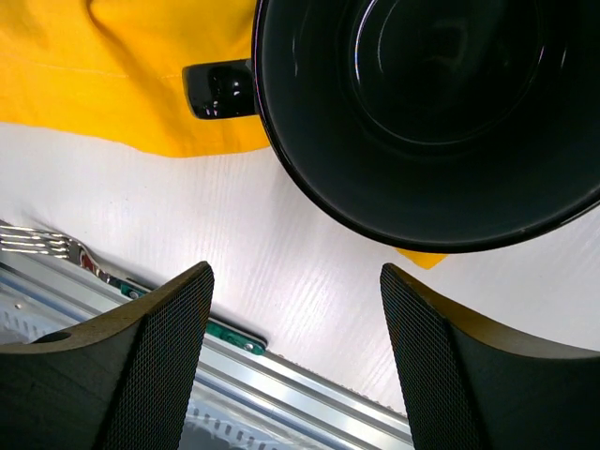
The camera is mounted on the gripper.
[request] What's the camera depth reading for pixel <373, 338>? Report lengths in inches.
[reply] 9.1
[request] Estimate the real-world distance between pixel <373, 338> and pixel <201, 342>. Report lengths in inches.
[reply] 5.2
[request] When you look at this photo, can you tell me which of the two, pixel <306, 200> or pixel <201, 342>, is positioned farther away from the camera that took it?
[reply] pixel <306, 200>
